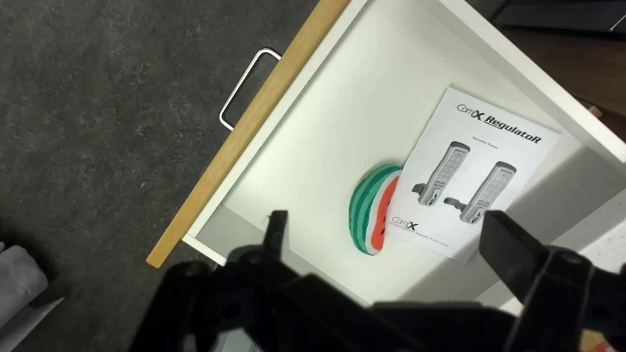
Before the grasp: does the white printed paper booklet fit within a 360 millimeters grip aperture? -> Yes
Checking: how far is the white printed paper booklet from my camera right now? (Unit: millimeters) -> Approximately 461 millimeters
how long the white printed paper booklet is? (Unit: millimeters) -> Approximately 212 millimeters
Estimate the distance from the camera to the white rectangular wooden-fronted drawer. (Unit: millimeters) -> Approximately 466 millimeters
